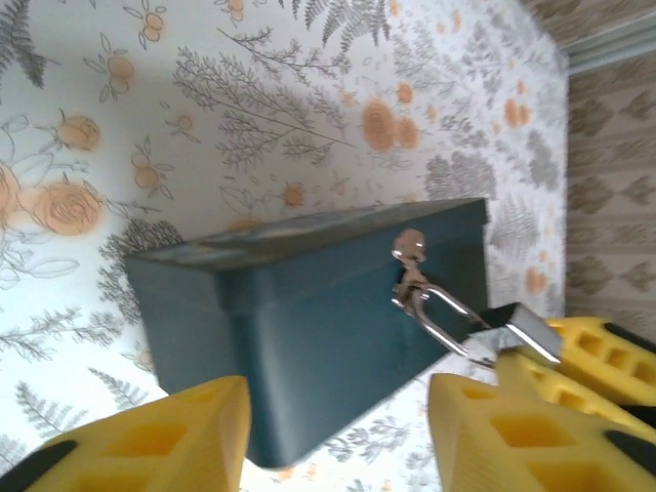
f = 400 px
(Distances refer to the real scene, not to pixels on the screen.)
direct distance the spot at x=550, y=240–the spot at x=513, y=149: 18.1 centimetres
direct distance the spot at x=155, y=426–the spot at x=87, y=258: 16.8 centimetres
direct distance the spot at x=636, y=85–the spot at x=413, y=358: 74.6 centimetres
the spot at x=157, y=475 observed depth: 5.5 centimetres
depth excess of the spot at x=413, y=358 over the spot at x=155, y=426: 11.2 centimetres
